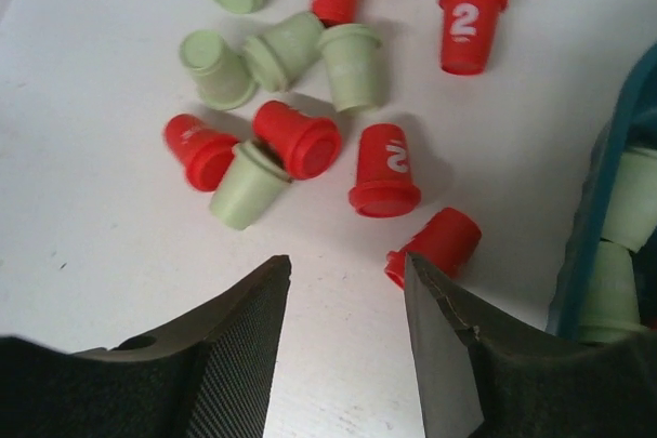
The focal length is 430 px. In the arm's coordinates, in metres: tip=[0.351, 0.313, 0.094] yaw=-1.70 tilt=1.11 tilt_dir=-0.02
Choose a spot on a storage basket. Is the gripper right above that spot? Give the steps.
Storage basket: pixel (646, 116)
Spot straight below the gripper: (369, 281)
Gap right in the image ~ 0.142 m
Gap up in the image ~ 0.078 m
Image right, in the arm's axes = (cos(yaw), sin(yaw)) = (cos(-1.70), sin(-1.70)) = (-0.129, -0.992)
Image up, in the arm's axes = (-sin(yaw), cos(yaw)) = (0.992, -0.129)
Move = gap right * image right + gap up * image up = 0.142 * (-0.129, -0.992) + 0.078 * (0.992, -0.129) = (0.059, -0.151) m
Goal = tip + move = (0.351, 0.313) + (0.059, -0.151) = (0.410, 0.162) m
Distance to move = sqrt(0.059**2 + (-0.151)**2) = 0.162 m
Lined up (within 0.02 m)? 0.162 >= 0.02, so no
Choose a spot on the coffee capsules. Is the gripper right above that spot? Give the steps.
Coffee capsules: pixel (296, 141)
Spot straight below the gripper: (369, 281)
Gap right in the image ~ -0.030 m
Gap up in the image ~ 0.068 m
Image right, in the arm's axes = (cos(yaw), sin(yaw)) = (cos(-1.70), sin(-1.70)) = (-0.129, -0.992)
Image up, in the arm's axes = (-sin(yaw), cos(yaw)) = (0.992, -0.129)
Move = gap right * image right + gap up * image up = -0.030 * (-0.129, -0.992) + 0.068 * (0.992, -0.129) = (0.071, 0.021) m
Goal = tip + move = (0.351, 0.313) + (0.071, 0.021) = (0.422, 0.334) m
Distance to move = sqrt(0.071**2 + 0.021**2) = 0.074 m
Lined up (within 0.02 m)? 0.074 >= 0.02, so no
